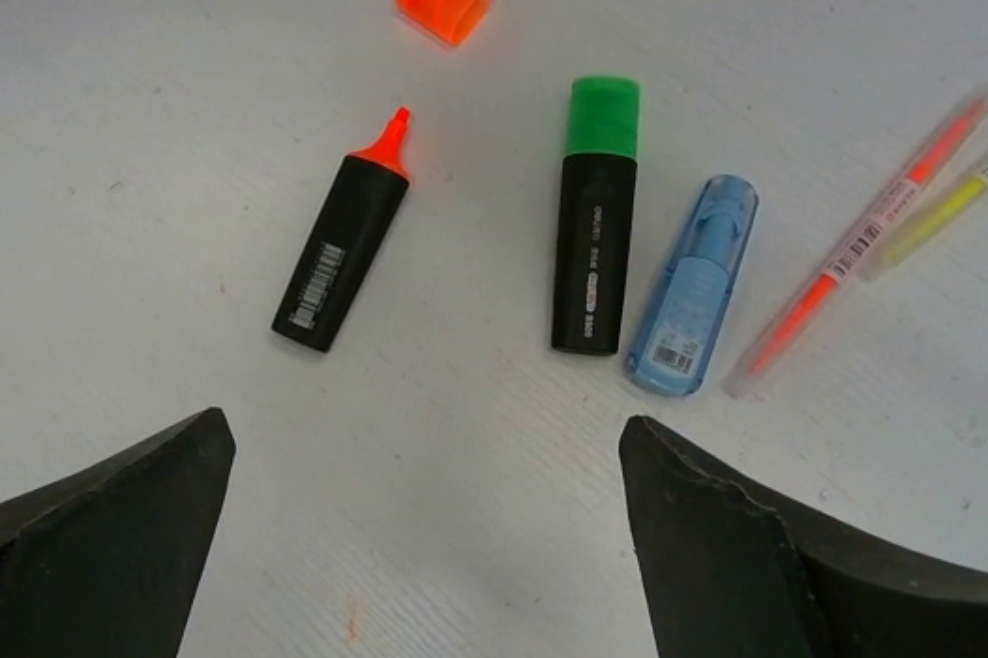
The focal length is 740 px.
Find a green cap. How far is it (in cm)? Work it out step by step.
Location: (606, 102)
Opposite edges: (570, 114), (638, 118)
Size in the image = √((638 − 570)² + (118 − 114)²) = 68 px
Actual size ≈ 2.5 cm
Depth = focal length × actual size ÷ size in the image = 740 × 2.5 ÷ 68 = 27.2 cm
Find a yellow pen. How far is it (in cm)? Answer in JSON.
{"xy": [943, 209], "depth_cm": 26.6}
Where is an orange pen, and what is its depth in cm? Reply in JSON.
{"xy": [938, 149], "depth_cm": 27.2}
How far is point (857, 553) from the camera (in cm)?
8.0
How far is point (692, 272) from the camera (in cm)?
26.1
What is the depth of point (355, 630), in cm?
26.0
